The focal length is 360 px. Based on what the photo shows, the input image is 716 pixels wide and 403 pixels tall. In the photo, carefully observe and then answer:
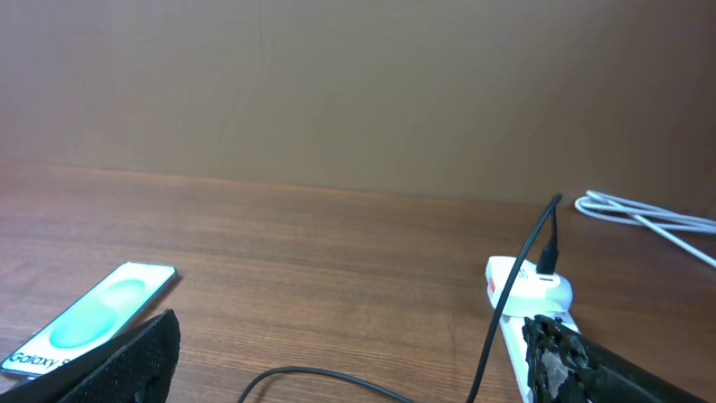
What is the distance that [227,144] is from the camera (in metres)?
0.634

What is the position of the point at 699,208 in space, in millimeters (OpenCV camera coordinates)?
(561, 14, 585)

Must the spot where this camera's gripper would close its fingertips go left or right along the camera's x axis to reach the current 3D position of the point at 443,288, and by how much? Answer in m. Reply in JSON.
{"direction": "right", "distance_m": 0.100}

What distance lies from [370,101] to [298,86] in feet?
0.387

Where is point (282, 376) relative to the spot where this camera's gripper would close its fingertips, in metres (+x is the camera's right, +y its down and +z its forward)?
(-0.059, 0.109, 0.200)

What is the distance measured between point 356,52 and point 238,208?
297 millimetres

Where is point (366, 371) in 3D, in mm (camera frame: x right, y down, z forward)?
(10, 143, 304)

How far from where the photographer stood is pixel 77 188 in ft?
1.975

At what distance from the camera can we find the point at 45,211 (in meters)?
0.527

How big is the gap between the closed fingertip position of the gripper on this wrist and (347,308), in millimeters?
286

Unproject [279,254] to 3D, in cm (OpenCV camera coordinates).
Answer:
(-9.4, 6.8, 45.3)

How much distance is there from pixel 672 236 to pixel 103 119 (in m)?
0.932

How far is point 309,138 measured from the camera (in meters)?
0.611

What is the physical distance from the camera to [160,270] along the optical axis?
1.304 ft

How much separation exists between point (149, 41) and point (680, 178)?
2.857 ft

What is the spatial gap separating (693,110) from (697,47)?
8.8cm

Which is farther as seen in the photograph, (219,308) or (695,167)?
(695,167)

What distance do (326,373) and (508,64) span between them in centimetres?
47.8

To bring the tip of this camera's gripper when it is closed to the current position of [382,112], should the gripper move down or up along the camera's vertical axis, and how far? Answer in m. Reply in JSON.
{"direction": "up", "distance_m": 0.174}

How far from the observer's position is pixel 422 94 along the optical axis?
1.832ft

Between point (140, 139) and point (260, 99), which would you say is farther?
point (140, 139)

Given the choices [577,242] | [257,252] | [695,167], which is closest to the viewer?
[257,252]

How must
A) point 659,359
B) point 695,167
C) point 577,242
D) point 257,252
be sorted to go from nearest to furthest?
point 659,359, point 257,252, point 577,242, point 695,167

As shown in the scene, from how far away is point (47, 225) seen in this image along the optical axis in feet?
1.615

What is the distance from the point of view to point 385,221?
54.6cm

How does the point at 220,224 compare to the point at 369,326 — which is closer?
the point at 369,326

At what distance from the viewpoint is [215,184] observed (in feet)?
2.098
